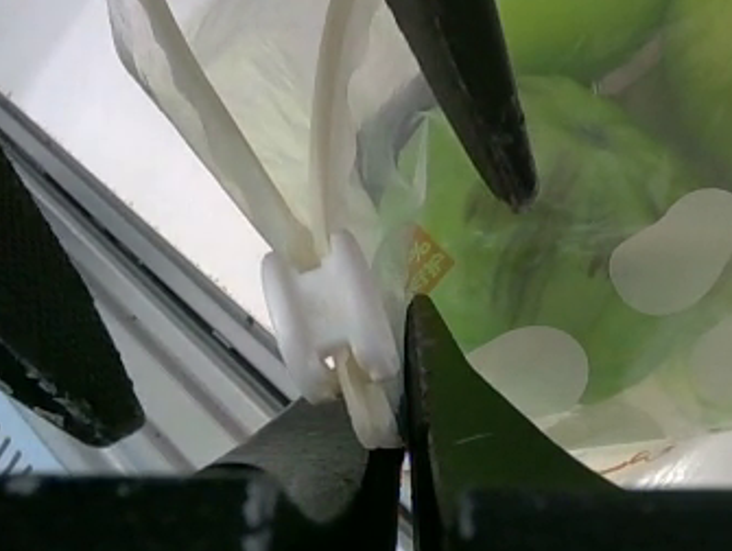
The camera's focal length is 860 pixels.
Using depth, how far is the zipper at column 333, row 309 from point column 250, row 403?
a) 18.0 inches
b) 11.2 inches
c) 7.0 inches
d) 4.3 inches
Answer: b
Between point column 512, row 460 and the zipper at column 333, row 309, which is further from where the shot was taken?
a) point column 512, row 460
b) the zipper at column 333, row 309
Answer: b
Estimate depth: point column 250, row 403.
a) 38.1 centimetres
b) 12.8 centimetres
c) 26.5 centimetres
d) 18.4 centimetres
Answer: a
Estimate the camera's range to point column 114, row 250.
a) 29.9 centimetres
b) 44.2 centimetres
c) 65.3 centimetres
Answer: b
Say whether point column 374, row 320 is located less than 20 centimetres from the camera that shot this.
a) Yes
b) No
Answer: a
